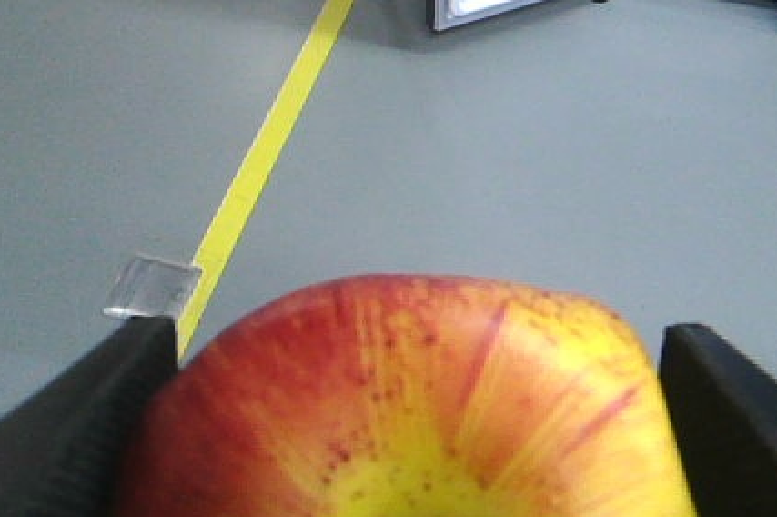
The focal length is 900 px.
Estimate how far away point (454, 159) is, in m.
1.576
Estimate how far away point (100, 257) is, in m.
1.448
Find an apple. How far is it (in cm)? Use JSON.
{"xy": [395, 448], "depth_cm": 9.3}
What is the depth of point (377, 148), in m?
1.593
